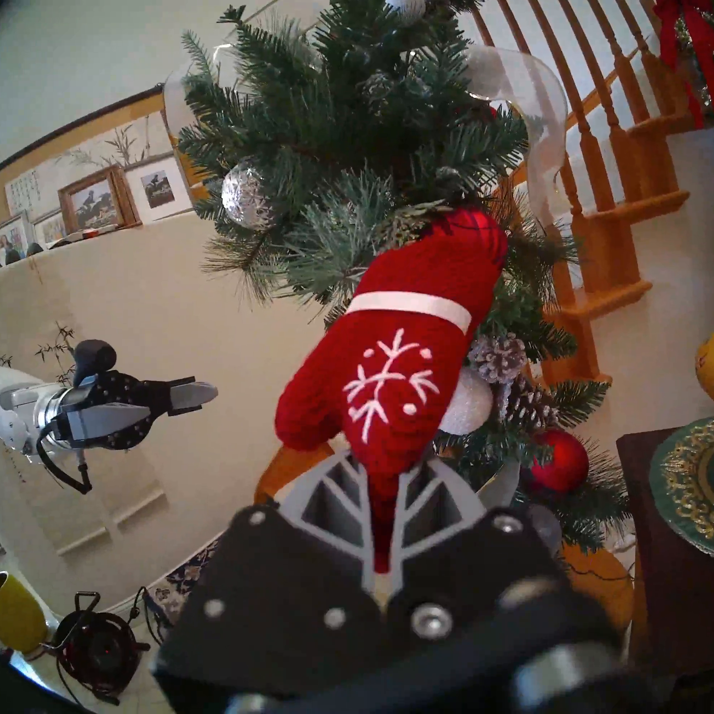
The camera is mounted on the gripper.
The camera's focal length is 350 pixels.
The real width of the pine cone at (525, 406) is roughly 4.2 cm.
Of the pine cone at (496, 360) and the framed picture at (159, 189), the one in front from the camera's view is the pine cone.
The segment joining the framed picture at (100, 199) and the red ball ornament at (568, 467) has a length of 197.8 cm.
